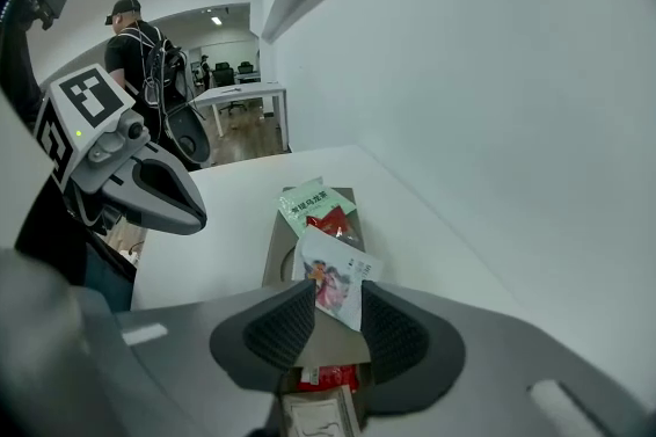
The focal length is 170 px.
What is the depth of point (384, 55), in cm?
39.5
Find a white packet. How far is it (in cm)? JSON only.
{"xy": [339, 268], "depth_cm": 17.4}
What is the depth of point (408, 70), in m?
0.344
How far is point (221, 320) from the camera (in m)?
0.046
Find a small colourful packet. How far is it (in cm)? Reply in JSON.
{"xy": [315, 199], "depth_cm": 25.3}
